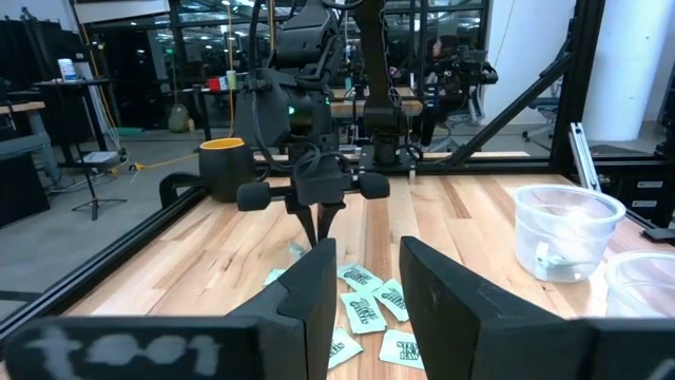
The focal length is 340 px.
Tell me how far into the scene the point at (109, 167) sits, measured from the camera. Roughly 3.455 m
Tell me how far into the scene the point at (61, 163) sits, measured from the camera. Roughly 3.494 m
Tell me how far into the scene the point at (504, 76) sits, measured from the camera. Roughly 3.480 m
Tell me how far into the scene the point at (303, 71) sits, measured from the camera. Roughly 0.375 m
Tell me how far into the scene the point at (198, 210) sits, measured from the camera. Roughly 0.616 m
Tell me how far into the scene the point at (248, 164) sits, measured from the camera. Roughly 0.642 m
